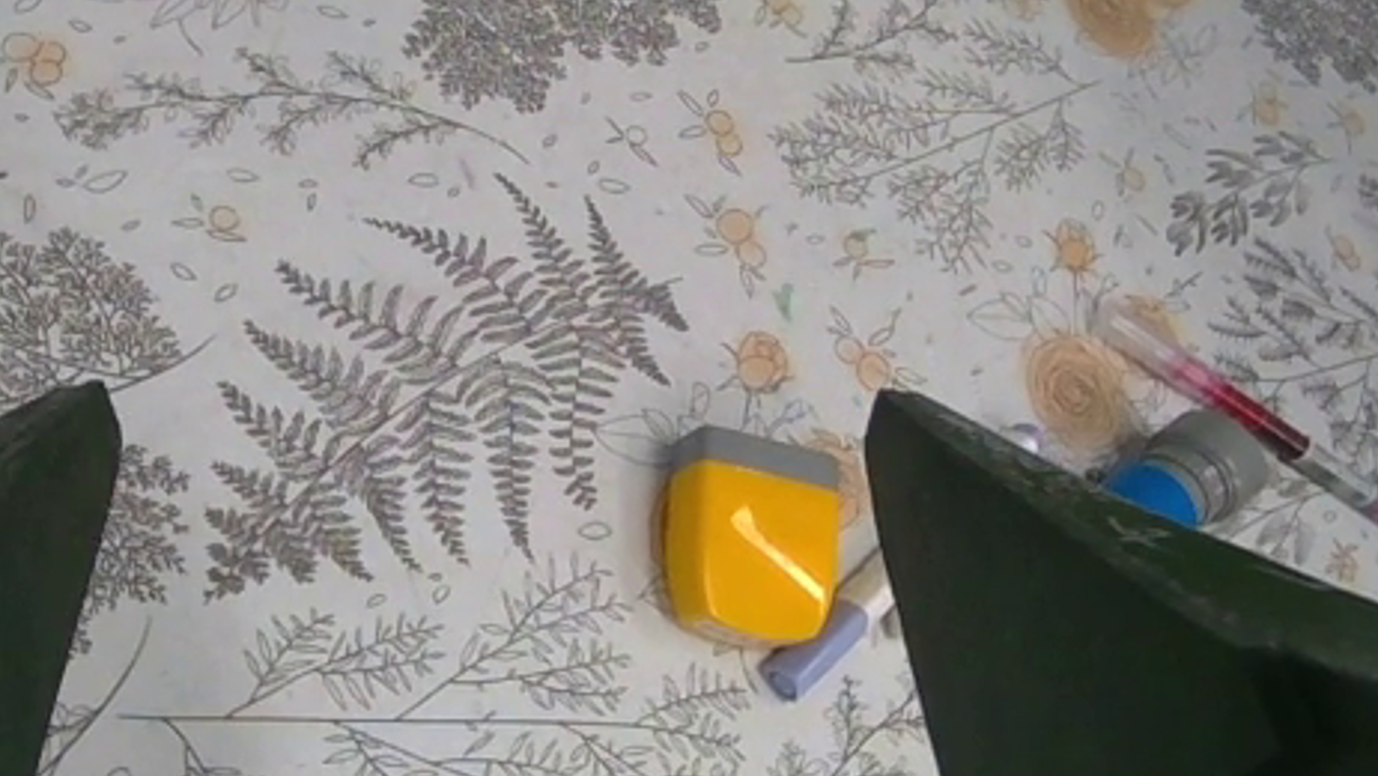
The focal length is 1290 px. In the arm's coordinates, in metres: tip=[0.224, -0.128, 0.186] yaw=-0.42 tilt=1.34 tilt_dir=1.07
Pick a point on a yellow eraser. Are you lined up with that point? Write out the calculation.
Yellow eraser: at (756, 490)
Spot straight below the gripper: (251, 656)
Error right in the picture: about 0.124 m
Error up in the picture: about 0.046 m
Picture right, in the arm's axes = (cos(yaw), sin(yaw)) = (cos(-0.42), sin(-0.42)) = (0.913, -0.408)
Picture up, in the arm's axes = (-sin(yaw), cos(yaw)) = (0.408, 0.913)
Move = error right * picture right + error up * picture up = 0.124 * (0.913, -0.408) + 0.046 * (0.408, 0.913) = (0.132, -0.009) m
Target = tip + move = (0.224, -0.128) + (0.132, -0.009) = (0.356, -0.137) m
Distance to move = sqrt(0.132^2 + (-0.009)^2) = 0.132 m
Lined up (within 0.02 m)? 0.132 >= 0.02, so no
